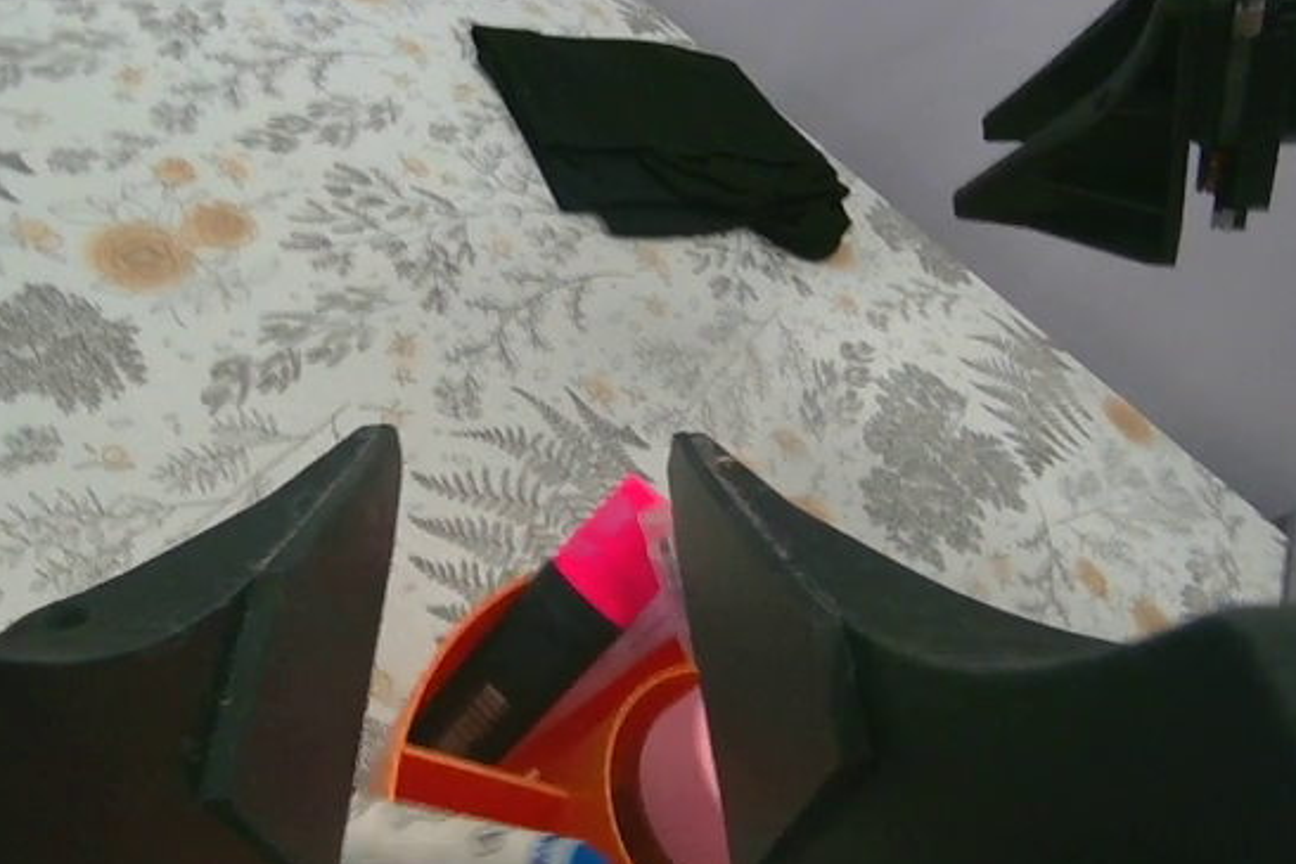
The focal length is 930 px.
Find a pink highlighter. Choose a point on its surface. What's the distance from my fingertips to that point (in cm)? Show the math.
Where the fingertips would meet: pixel (532, 450), depth: about 14.9 cm
Pink highlighter: pixel (598, 583), depth: about 24.4 cm
Forward = object depth - fingertip depth = 24.4 - 14.9 = 9.5 cm
Right of the fingertips: about 1.6 cm
Down from the fingertips: about 4.6 cm
Distance = sqrt(forward^2 + right^2 + down^2) = sqrt(9.5^2 + 1.6^2 + 4.6^2) = 10.7 cm
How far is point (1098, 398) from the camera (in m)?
0.630
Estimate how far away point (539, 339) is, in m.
0.454
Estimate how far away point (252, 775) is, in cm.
7.5
